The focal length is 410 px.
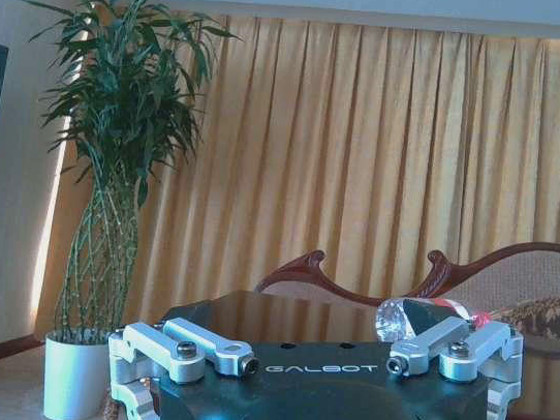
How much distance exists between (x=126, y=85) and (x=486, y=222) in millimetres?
2105

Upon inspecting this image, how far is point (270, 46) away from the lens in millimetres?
2625

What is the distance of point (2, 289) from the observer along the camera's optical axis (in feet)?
7.736

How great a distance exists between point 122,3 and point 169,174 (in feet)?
3.450

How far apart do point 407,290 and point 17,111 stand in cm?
244.6

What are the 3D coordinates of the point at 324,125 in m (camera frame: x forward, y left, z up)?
(2.553, -0.283, 0.529)

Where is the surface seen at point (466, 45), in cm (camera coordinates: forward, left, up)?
(244.9, -113.8, 100.6)

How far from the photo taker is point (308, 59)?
258.7 cm

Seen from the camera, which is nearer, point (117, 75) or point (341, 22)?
point (117, 75)

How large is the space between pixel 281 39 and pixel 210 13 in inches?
19.83

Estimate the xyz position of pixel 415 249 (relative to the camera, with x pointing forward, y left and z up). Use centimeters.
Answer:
(236.3, -79.6, -23.3)

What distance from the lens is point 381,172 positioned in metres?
2.461

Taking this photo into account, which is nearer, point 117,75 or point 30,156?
point 117,75

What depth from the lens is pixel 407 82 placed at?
249.5 centimetres

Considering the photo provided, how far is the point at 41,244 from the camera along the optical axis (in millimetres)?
2620

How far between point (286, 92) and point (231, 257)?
3.593ft

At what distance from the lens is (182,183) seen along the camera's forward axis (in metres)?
2.623

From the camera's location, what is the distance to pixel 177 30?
2021 mm

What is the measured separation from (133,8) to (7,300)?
1816mm

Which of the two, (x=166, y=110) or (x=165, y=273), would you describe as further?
(x=165, y=273)

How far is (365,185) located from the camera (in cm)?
245.9
